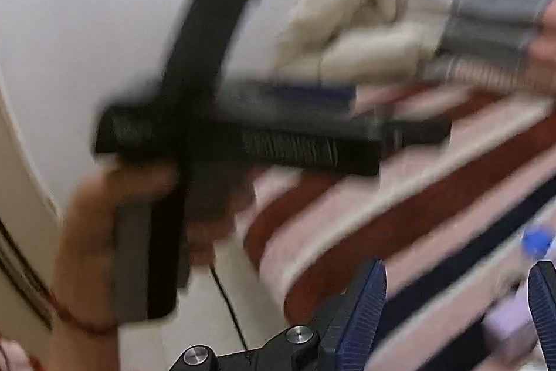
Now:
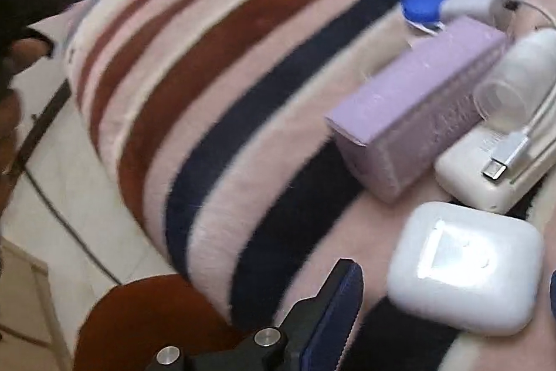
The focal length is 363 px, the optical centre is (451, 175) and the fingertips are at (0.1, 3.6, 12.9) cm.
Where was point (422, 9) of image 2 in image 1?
[536, 242]
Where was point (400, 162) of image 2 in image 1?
[519, 344]
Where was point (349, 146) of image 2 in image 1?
[492, 338]
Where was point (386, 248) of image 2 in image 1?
out of view
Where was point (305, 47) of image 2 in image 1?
[454, 257]
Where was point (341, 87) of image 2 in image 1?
[483, 290]
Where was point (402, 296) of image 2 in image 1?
out of view
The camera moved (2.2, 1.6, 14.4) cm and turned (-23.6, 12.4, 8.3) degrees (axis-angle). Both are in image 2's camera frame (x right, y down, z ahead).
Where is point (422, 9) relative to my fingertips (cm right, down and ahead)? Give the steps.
Match in image 1: (536, 242)
Lens distortion: too large to triangulate
Depth by eye: about 20.4 cm
Right of the camera: about -1.8 cm
Down from the camera: about -10.1 cm
Offset = (right, down, depth) - fingertips = (-1.8, -10.1, 20.4) - (0.1, 3.6, 12.9) = (-1.9, -13.7, 7.5) cm
Between the fingers? no
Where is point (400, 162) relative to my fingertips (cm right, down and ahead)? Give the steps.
Match in image 1: (519, 344)
Lens distortion: too large to triangulate
Depth by eye: about 14.1 cm
Right of the camera = (x - centre x) * depth / focal length = (400 - 451) * 14.1 / 363 = -2.0 cm
Down from the camera = (y - centre y) * depth / focal length = (162 - 175) * 14.1 / 363 = -0.5 cm
Offset = (right, down, depth) - fingertips = (-2.0, -0.5, 14.1) - (0.1, 3.6, 12.9) = (-2.1, -4.1, 1.2) cm
Between the fingers? no
